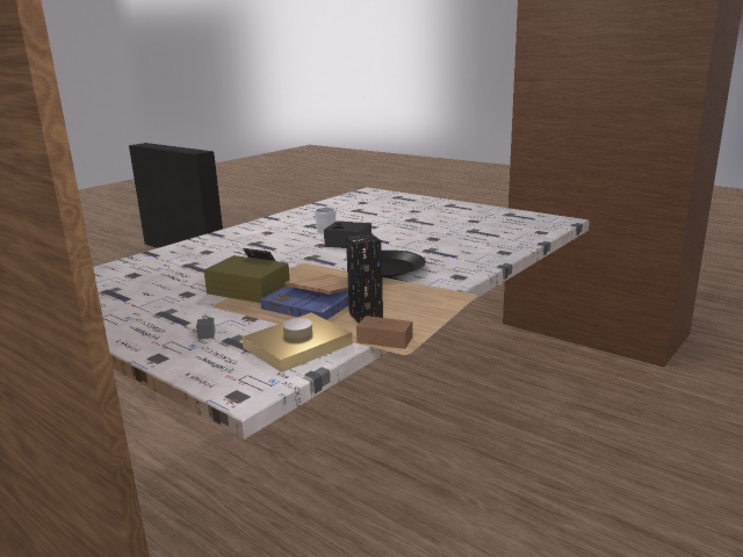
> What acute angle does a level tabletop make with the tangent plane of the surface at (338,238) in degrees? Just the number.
90
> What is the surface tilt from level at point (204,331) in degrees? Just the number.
89
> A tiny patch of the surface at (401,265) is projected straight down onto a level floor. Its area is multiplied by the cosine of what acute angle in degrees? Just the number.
1
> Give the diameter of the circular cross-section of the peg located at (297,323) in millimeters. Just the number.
45
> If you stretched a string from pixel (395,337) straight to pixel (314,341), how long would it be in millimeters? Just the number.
123
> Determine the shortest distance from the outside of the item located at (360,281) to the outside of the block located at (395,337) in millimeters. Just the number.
35
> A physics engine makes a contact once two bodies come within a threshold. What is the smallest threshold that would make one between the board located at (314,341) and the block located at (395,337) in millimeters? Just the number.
7
